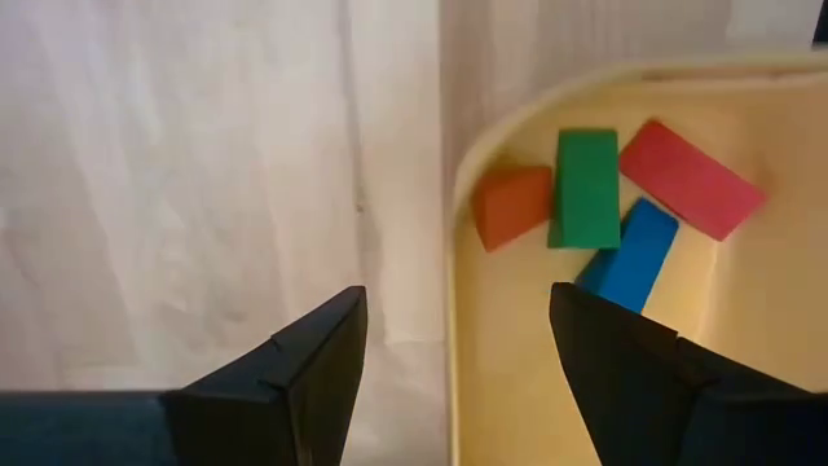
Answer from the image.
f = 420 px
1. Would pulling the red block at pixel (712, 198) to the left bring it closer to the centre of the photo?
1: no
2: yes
2
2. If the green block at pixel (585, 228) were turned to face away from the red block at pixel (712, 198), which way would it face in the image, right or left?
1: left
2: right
1
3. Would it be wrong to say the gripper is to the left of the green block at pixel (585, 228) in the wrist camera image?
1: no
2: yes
1
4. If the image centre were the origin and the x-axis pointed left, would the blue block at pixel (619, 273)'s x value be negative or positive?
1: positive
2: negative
2
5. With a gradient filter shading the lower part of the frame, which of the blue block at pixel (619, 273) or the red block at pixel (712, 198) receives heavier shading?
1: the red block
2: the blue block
2
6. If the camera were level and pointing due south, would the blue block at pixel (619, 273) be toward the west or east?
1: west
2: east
1
